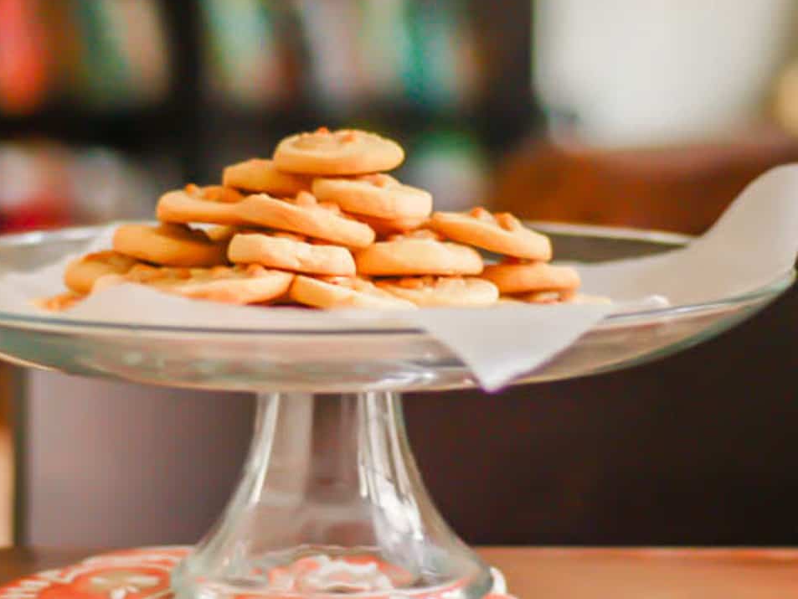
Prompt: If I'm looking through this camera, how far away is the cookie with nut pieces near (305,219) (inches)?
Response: 30.3 inches

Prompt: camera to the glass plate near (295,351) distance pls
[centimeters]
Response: 67.0 centimeters

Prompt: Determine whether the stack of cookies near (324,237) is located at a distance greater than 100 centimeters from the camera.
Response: no

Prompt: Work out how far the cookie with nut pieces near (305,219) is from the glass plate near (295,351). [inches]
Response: 4.2 inches

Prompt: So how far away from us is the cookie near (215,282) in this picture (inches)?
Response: 29.3 inches

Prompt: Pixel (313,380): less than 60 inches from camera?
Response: yes

